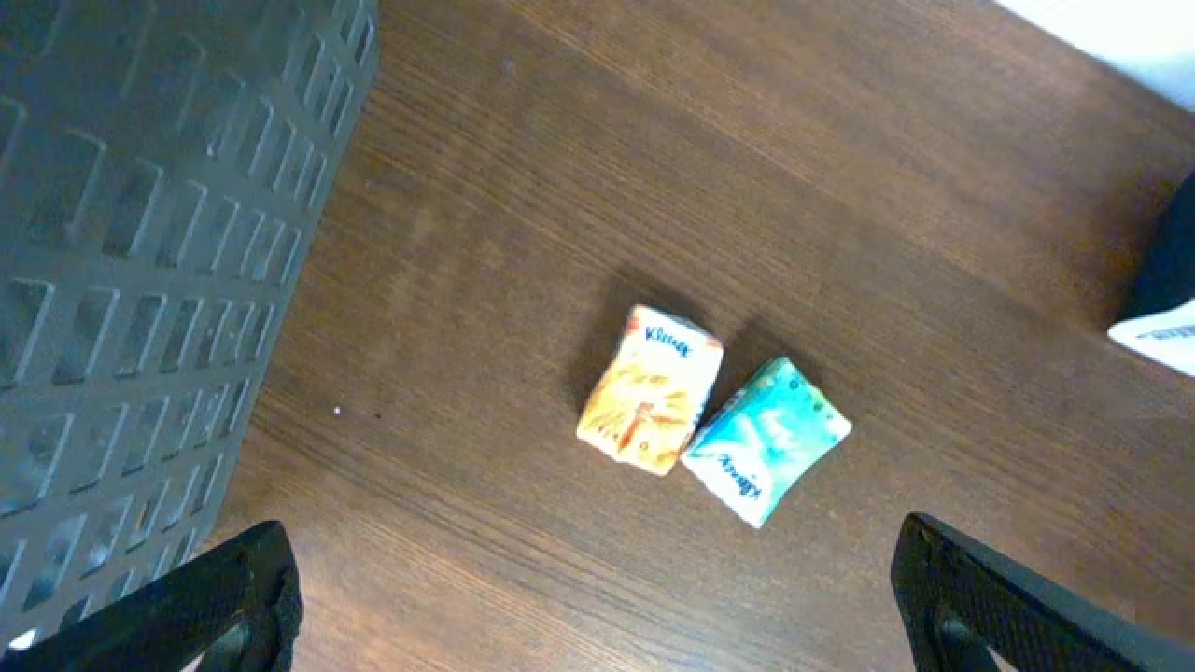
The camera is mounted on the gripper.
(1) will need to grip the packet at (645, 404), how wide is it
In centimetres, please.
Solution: 5.4 cm
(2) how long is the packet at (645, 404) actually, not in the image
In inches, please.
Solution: 3.1 in
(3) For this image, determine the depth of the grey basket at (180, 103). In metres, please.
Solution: 0.162 m
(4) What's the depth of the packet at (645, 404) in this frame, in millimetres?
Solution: 309 mm
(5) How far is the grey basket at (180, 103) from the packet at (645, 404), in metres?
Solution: 0.223 m
